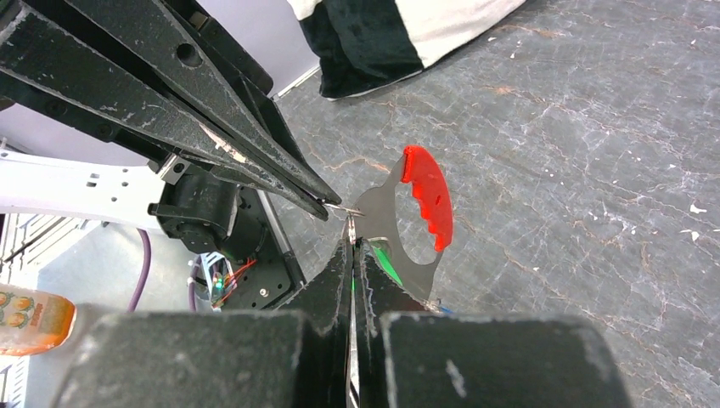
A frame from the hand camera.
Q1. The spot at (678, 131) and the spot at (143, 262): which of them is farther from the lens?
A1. The spot at (143, 262)

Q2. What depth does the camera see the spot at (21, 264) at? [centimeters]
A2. Around 71.3 cm

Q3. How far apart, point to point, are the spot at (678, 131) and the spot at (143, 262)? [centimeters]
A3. Around 69.2 cm

